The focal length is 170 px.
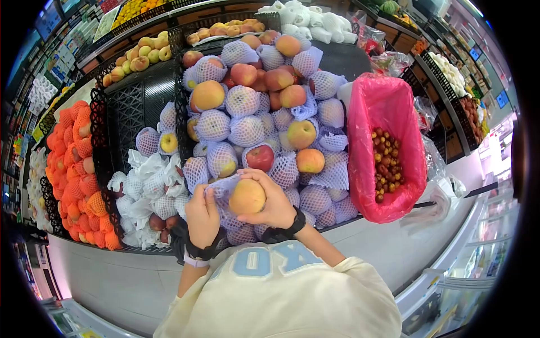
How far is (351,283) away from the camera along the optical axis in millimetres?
197

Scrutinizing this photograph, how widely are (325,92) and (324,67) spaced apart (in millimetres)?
201

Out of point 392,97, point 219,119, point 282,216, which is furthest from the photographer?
point 392,97

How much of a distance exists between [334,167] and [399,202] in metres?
0.276

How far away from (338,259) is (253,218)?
229mm

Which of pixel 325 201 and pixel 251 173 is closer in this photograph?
pixel 251 173

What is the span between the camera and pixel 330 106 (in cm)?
42.3

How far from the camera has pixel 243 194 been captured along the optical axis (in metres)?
0.294

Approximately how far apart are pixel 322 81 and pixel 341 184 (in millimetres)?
273

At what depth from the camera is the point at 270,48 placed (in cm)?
44.2

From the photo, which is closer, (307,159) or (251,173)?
(251,173)

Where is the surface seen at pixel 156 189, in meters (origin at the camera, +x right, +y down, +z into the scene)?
(-0.320, 0.091, 0.456)

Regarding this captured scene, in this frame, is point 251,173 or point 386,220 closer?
point 251,173

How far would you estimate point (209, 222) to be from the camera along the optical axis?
0.285 metres

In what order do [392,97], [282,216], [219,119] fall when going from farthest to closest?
[392,97], [219,119], [282,216]

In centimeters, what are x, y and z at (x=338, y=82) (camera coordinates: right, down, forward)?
(22.4, -22.1, 42.6)

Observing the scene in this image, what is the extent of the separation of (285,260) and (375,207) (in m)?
0.317

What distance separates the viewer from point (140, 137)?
426 mm

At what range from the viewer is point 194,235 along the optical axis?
0.279 m

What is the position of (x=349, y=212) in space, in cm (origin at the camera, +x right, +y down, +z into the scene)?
(26.2, 15.6, 44.8)

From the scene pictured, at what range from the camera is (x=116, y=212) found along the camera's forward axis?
43.9 centimetres

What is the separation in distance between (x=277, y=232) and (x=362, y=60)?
2.474 feet

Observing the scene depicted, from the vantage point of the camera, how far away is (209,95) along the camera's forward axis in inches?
15.18
